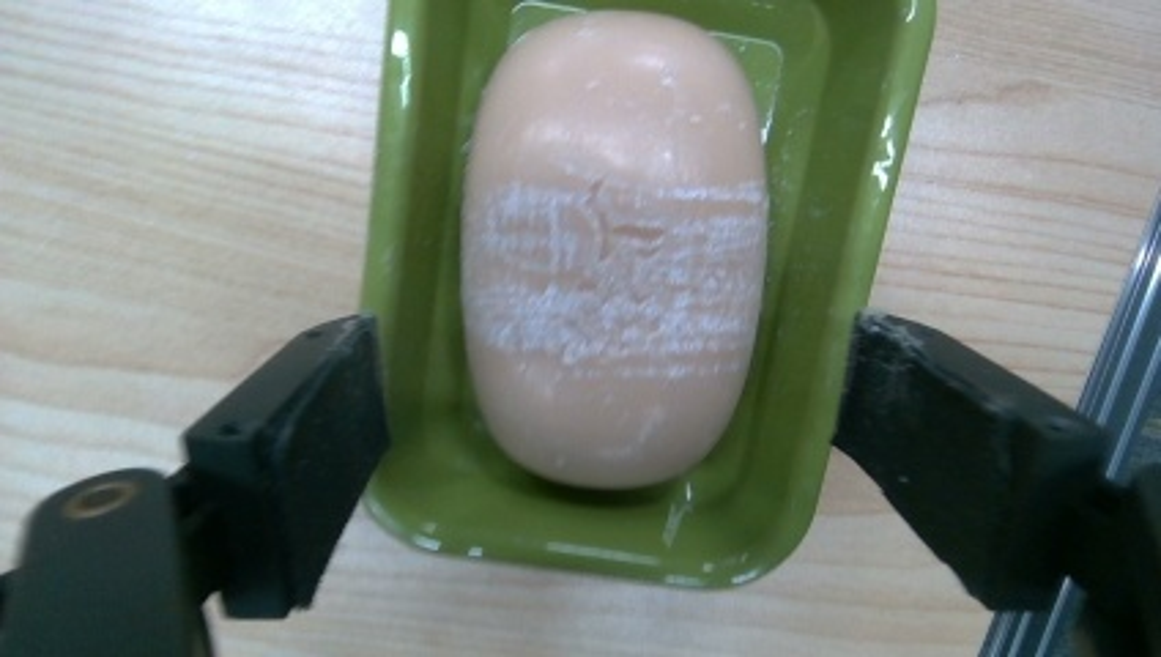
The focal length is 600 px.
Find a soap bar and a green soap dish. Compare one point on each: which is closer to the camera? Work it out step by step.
Soap bar: at (614, 225), depth ≈ 10.2 cm
Green soap dish: at (702, 529), depth ≈ 12.4 cm
Comparison: 10.2 < 12.4
Closer to the camera: soap bar
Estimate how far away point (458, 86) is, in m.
0.12
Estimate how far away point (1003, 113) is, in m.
0.14
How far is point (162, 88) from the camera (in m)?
0.13
